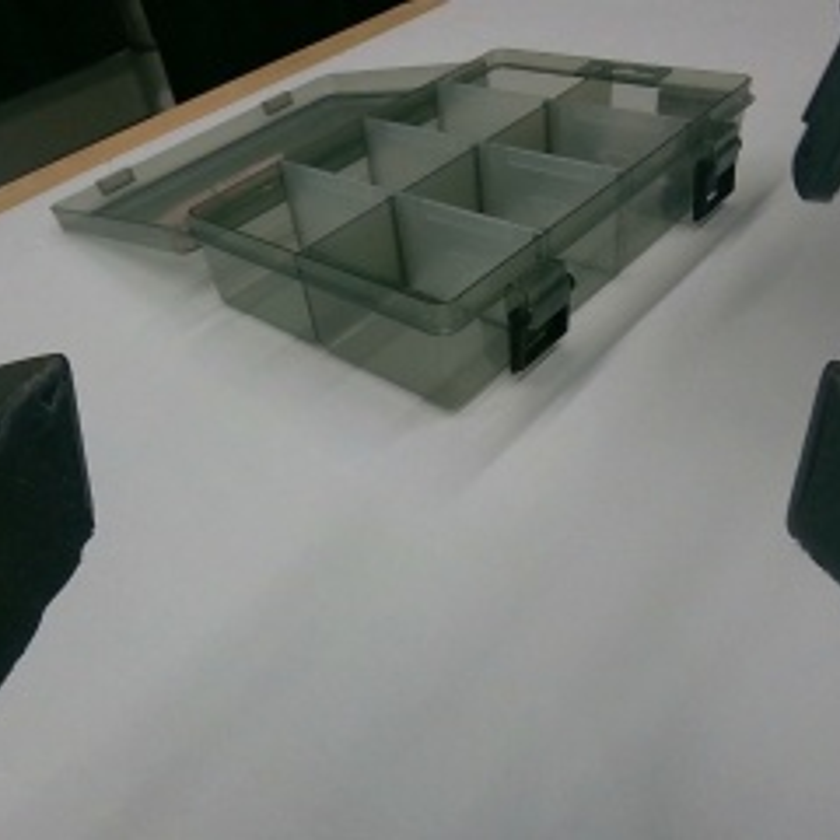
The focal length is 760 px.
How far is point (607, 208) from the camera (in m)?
0.255
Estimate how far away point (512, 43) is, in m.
0.546
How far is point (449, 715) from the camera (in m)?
0.163
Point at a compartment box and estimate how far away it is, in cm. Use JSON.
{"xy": [418, 208], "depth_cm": 26.0}
